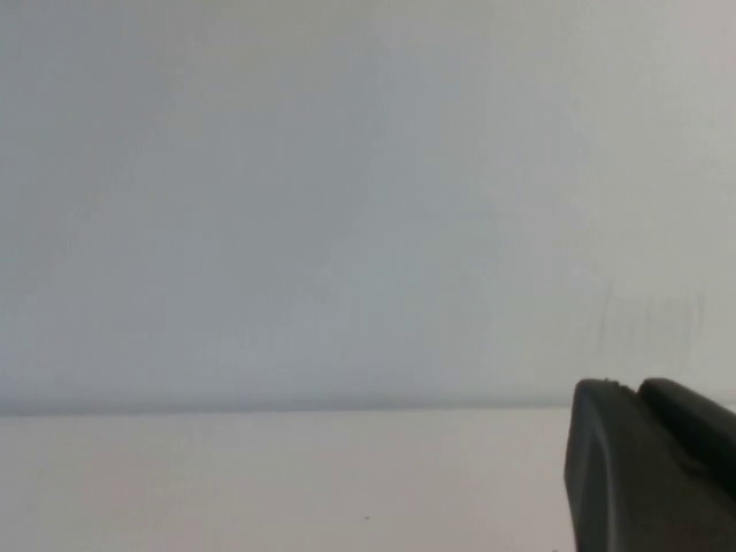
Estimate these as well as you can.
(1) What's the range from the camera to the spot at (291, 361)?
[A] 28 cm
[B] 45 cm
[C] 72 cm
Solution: [C]
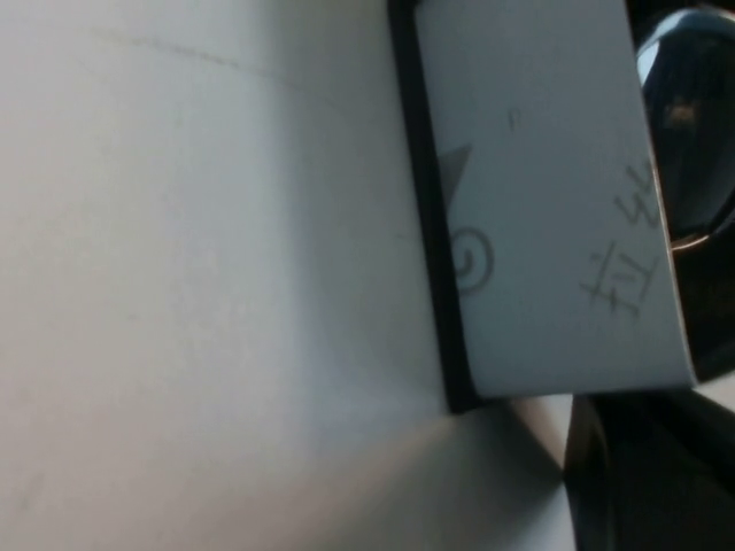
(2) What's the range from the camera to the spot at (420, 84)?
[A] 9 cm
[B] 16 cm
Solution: [A]
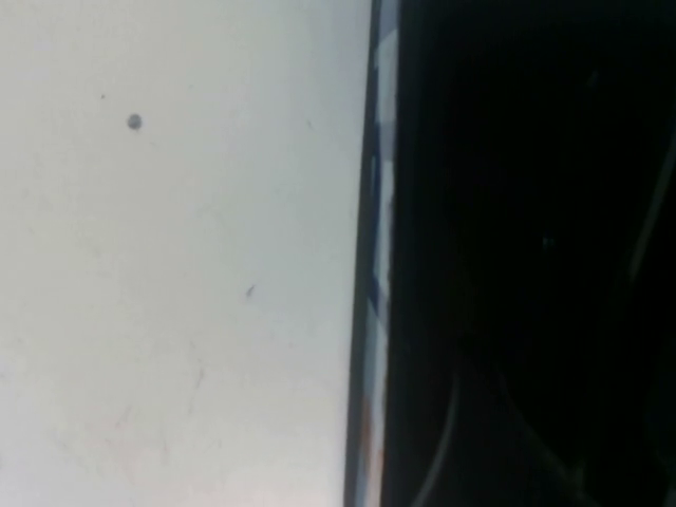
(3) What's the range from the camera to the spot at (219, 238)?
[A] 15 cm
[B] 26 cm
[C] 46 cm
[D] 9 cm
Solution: [A]
